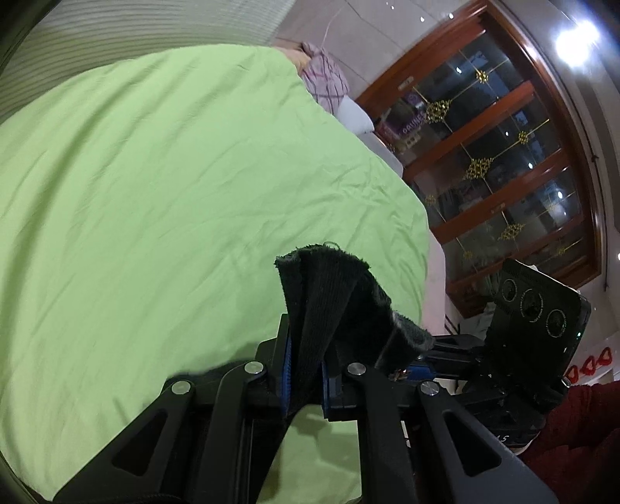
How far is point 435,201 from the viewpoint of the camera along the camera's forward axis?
2.236m

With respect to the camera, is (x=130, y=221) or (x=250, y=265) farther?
(x=250, y=265)

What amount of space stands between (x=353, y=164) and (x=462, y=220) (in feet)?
7.146

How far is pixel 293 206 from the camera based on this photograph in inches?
13.78

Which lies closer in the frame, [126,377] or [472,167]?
[126,377]

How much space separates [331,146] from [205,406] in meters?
0.538

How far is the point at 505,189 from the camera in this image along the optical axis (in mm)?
1632

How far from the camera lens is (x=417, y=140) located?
2.055 m

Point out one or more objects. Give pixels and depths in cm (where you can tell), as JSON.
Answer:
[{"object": "green bedsheet", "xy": [155, 194], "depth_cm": 21.7}, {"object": "checked pillow", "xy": [326, 81], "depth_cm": 108.1}, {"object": "pants", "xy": [329, 295]}, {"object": "wooden glass-door cabinet", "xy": [504, 175]}]

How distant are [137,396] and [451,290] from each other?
3.155m

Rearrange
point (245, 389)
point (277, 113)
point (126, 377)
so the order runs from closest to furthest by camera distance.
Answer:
point (245, 389) < point (126, 377) < point (277, 113)

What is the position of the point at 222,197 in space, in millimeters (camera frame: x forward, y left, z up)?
(279, 112, 71)

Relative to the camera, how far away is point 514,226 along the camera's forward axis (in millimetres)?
1793

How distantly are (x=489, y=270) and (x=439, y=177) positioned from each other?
1.251m

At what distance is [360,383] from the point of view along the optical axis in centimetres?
7.0

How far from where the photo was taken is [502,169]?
61.76 inches

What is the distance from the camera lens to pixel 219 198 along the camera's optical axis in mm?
276

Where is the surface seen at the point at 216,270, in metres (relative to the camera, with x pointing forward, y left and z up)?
(0.235, 0.099, -0.016)
